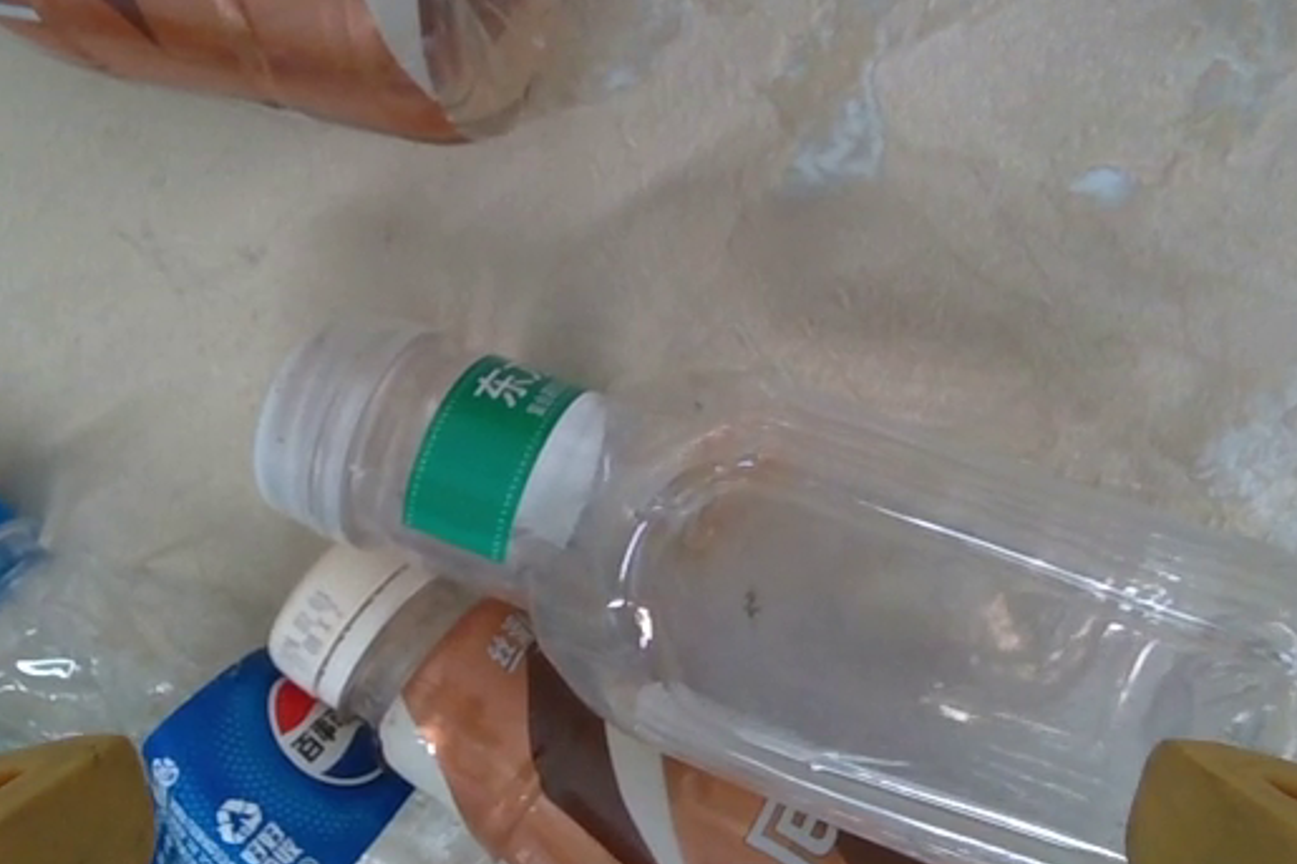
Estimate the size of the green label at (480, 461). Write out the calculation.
Real size ~ 3.1 cm
Edges: (444, 540), (524, 368)
Size in the image = sqrt((524 - 444)**2 + (540 - 368)**2) = 190 px
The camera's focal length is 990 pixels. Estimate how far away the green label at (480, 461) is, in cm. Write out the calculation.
Distance from the camera = focal length * real size / size in the image = 990 * 3.1 / 190 = 16.2 cm
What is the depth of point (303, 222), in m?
0.193
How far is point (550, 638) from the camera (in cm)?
15.4
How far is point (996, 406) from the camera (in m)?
0.186
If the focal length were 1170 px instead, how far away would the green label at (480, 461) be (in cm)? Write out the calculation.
Distance from the camera = focal length * real size / size in the image = 1170 * 3.1 / 190 = 19.1 cm
